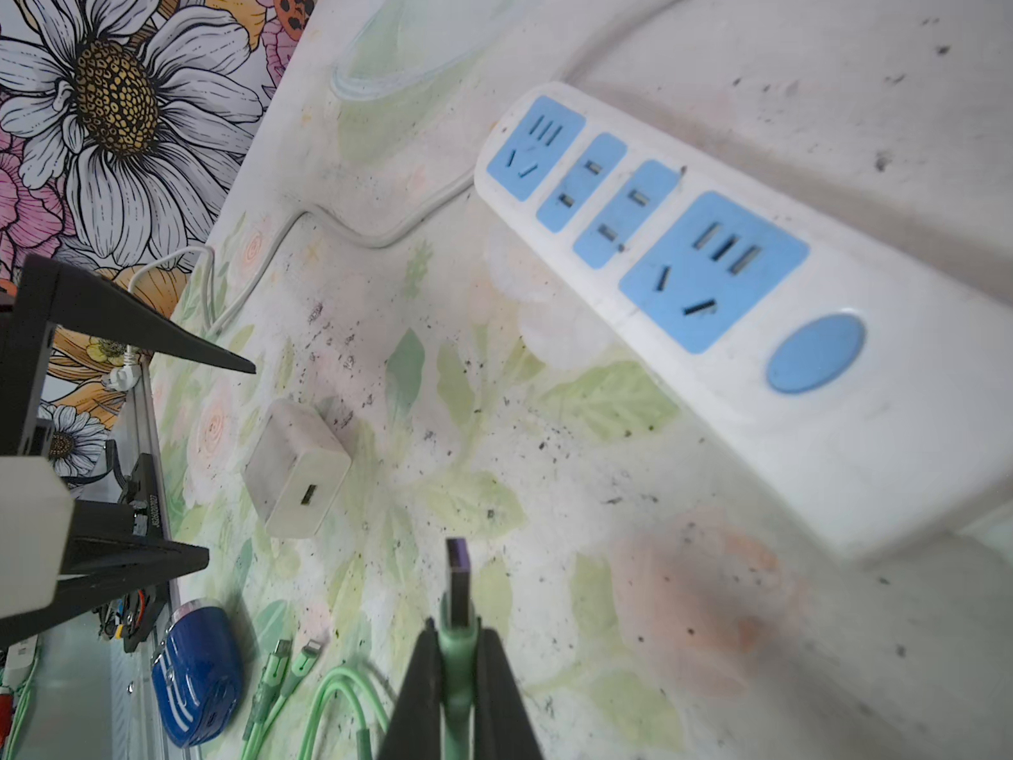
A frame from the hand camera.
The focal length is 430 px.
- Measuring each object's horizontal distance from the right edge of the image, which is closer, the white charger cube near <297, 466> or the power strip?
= the power strip
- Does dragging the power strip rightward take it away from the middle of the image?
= yes
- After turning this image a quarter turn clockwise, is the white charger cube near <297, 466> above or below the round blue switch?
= above
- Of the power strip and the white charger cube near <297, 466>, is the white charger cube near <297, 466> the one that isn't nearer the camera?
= yes
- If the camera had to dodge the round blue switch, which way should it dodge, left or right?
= left
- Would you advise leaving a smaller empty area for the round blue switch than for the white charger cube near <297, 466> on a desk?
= yes
